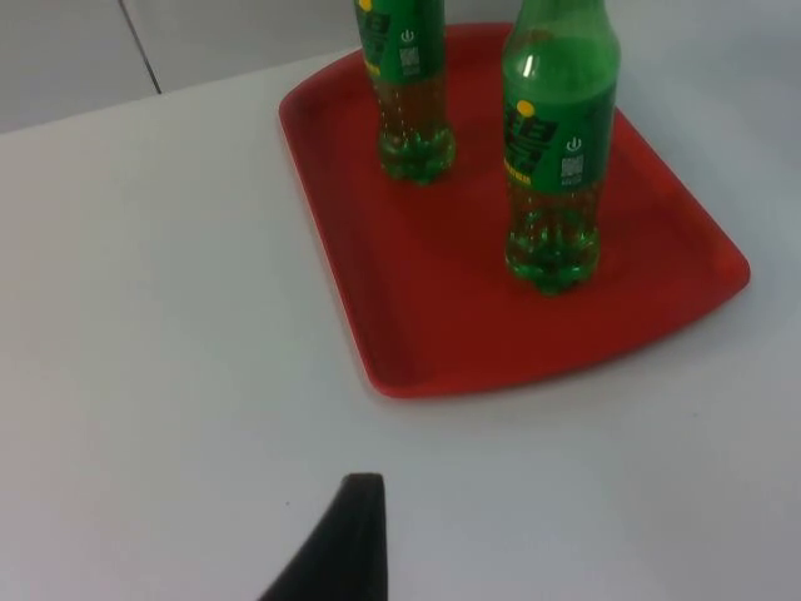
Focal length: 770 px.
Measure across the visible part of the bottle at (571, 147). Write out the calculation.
Actual size ≈ 5.7 cm
Edges: (506, 147), (608, 147)
Size in pixels = 608 − 506 = 102 px
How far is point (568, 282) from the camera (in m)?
0.51
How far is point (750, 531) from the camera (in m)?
0.40
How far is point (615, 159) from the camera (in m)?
0.59
